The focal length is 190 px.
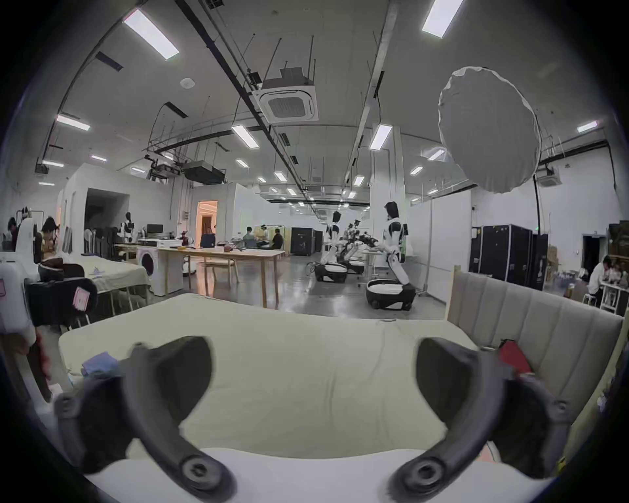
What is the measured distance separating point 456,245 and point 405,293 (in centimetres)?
109.6

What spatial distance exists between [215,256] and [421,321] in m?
2.086

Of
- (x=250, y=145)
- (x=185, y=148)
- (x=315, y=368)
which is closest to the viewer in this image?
(x=315, y=368)

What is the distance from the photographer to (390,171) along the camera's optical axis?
17.940 ft

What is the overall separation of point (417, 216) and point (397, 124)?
3.987m

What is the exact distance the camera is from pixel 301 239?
25.668 feet

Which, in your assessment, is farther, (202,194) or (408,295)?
(202,194)

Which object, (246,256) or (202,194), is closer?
(246,256)

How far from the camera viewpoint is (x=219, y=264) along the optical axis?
9.789 feet

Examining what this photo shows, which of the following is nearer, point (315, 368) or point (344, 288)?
point (315, 368)

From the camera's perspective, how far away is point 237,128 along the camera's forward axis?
3359mm

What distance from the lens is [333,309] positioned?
2.450 m

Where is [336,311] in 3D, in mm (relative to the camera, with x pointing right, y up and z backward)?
(288, -791, -2375)

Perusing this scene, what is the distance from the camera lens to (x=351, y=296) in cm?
307.4

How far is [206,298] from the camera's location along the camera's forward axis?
124.6cm

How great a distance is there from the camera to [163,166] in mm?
5013

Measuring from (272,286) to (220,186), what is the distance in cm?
555.2

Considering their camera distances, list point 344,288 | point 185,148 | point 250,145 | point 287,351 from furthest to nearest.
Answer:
point 185,148
point 250,145
point 344,288
point 287,351

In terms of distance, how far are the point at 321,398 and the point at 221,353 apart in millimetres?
449

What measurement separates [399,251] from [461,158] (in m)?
1.561

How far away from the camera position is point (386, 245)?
2332 millimetres

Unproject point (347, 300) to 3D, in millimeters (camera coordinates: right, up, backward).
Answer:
(523, -770, -2839)

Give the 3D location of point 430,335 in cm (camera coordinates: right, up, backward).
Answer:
(63.4, -45.7, -82.3)
